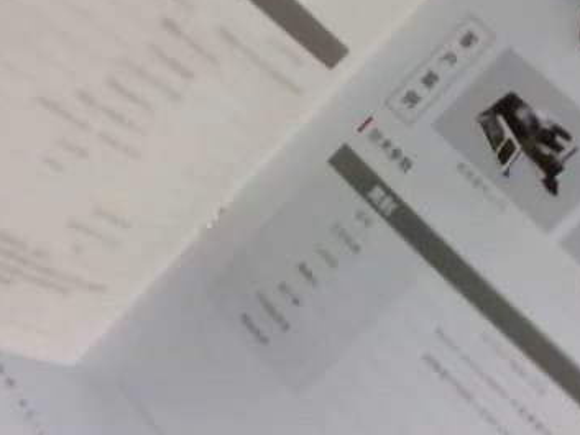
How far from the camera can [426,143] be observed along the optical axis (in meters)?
0.289

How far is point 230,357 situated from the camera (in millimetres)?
303

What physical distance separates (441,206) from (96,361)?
120 millimetres

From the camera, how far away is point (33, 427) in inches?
12.86

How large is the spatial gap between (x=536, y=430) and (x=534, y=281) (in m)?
0.041

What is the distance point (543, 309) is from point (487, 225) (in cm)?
2.8

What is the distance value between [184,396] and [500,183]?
115mm

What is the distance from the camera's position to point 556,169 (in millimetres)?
280

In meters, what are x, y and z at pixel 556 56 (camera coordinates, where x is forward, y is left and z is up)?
(0.282, -0.075, 0.045)

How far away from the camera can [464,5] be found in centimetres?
28.9

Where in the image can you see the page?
(5,23)

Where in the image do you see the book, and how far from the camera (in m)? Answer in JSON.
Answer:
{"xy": [498, 207], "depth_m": 0.283}

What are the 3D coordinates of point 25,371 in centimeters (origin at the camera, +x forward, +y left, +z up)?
(32.7, 8.7, -5.1)

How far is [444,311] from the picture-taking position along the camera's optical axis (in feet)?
0.935

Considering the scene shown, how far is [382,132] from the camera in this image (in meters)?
0.293

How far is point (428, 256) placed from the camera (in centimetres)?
28.7
